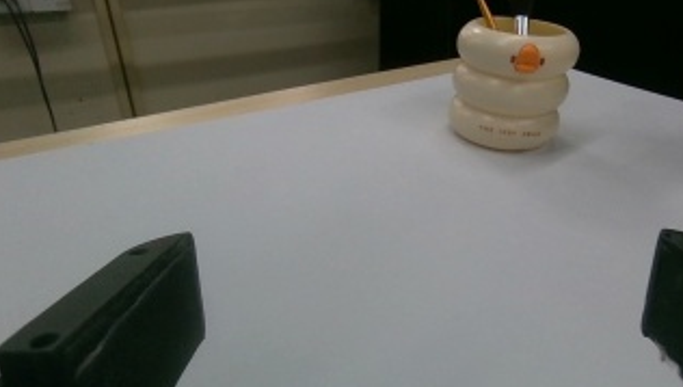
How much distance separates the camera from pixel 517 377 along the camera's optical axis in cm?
20.4

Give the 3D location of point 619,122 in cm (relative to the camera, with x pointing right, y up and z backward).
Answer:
(29.5, 7.6, -48.0)

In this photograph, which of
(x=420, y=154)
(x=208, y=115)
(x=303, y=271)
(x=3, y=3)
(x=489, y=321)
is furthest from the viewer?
(x=3, y=3)

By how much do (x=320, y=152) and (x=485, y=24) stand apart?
0.619 feet

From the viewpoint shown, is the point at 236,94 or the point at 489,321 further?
the point at 236,94

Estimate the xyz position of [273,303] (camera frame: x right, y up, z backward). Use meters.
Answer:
(-0.035, -0.058, -0.246)

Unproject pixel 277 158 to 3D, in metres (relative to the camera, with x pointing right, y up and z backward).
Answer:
(-0.051, 0.028, -0.390)

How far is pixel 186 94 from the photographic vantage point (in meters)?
1.574

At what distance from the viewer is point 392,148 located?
16.30 inches

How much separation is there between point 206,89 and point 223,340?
148.7 cm

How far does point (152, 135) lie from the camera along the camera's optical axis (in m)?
0.425

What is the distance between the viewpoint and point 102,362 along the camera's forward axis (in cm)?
6.4

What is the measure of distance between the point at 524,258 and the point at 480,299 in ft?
0.169

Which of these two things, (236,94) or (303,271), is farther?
(236,94)

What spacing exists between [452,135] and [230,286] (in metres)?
0.269

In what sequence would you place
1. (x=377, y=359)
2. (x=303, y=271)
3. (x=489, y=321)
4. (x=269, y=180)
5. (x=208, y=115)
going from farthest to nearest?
1. (x=208, y=115)
2. (x=269, y=180)
3. (x=303, y=271)
4. (x=489, y=321)
5. (x=377, y=359)

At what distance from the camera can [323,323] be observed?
234 millimetres

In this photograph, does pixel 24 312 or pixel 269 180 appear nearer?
pixel 24 312

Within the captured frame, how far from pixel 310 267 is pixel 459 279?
0.283ft

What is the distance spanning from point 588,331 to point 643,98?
0.443m

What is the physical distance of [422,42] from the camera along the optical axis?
4.931 feet

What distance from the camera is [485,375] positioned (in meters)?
0.205

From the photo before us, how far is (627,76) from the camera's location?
98.7 centimetres
